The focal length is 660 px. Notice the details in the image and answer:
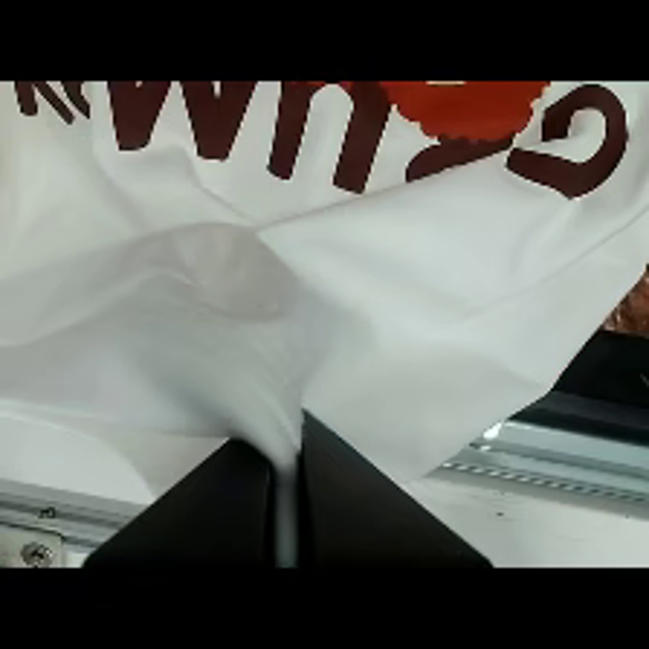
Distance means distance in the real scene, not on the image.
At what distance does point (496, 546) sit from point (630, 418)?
11.6cm

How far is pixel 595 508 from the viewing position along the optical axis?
0.412 m

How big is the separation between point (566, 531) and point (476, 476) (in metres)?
0.070

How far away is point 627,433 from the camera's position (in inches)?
15.22

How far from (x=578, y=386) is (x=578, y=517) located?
3.67 inches

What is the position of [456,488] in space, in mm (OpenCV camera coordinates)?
(109, 82, 415)

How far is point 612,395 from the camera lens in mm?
376

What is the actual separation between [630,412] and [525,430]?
5.7cm

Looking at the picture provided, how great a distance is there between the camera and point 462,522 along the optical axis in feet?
1.393

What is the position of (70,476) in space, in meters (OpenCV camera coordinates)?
(-0.135, 0.076, 0.426)

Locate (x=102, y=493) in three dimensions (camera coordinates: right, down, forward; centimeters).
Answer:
(-11.5, 8.8, 42.9)

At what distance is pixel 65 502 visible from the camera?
43.6 cm

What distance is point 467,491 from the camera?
1.363 feet

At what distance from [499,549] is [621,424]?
111 millimetres

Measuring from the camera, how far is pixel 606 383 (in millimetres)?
373

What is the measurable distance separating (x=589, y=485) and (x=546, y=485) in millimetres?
25

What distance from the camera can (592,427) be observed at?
38.8 cm

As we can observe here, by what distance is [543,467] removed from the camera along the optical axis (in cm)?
40.4
